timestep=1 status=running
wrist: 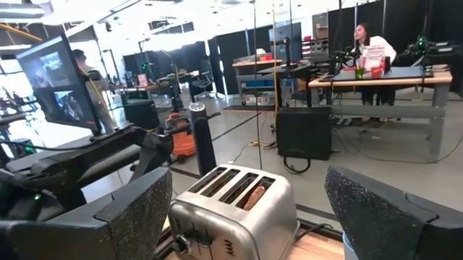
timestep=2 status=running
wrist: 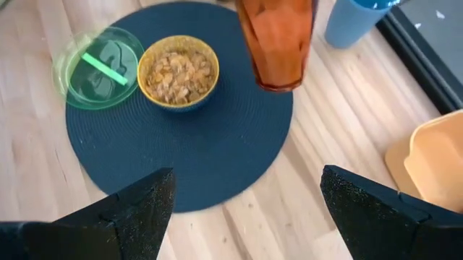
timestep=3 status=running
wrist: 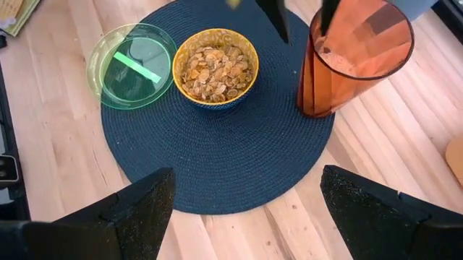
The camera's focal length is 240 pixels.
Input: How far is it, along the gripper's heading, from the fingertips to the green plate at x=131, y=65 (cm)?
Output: 31.8
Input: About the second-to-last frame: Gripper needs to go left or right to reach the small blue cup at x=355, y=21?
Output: right
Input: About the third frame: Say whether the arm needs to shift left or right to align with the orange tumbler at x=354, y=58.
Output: right
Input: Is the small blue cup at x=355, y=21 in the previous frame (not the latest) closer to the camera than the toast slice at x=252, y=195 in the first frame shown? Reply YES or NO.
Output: YES.
